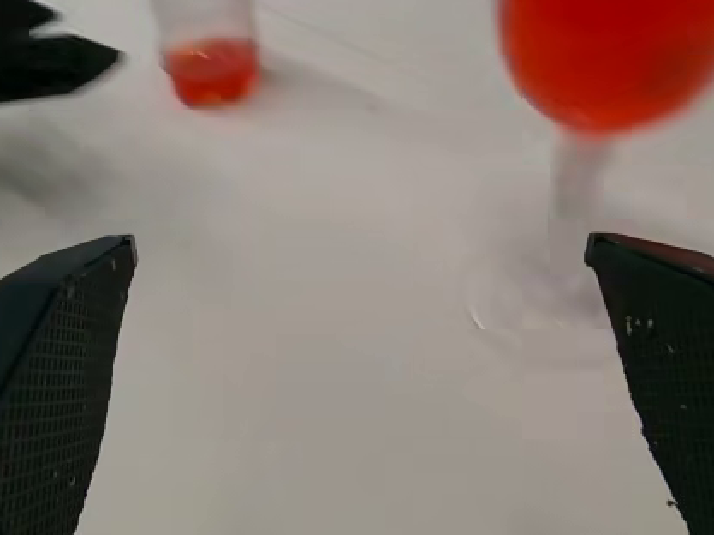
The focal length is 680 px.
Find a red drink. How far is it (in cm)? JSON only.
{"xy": [213, 71], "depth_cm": 38.0}
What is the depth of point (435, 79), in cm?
41.0
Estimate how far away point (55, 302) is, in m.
0.073
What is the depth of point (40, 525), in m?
0.067
